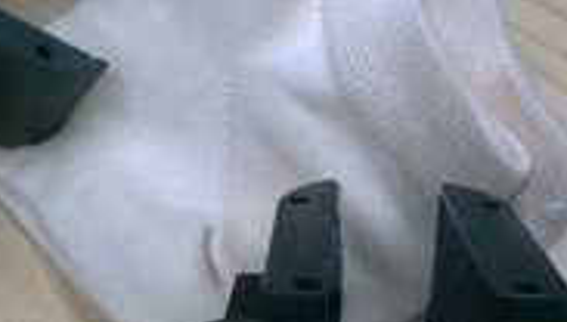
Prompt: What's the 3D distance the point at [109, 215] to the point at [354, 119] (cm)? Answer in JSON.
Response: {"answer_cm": 4.1}

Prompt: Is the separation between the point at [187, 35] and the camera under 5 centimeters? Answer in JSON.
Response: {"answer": false}

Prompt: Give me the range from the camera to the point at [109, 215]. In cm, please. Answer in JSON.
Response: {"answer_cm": 10.6}

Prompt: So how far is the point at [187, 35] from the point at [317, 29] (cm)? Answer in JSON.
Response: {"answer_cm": 2.3}

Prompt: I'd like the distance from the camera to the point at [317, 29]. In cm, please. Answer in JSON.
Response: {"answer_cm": 10.9}

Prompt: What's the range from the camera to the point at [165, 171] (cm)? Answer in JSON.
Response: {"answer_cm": 10.9}

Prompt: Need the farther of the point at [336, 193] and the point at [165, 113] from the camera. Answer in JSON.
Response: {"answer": "point at [165, 113]"}

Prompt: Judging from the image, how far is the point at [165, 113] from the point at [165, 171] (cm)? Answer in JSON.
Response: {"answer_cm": 1.1}

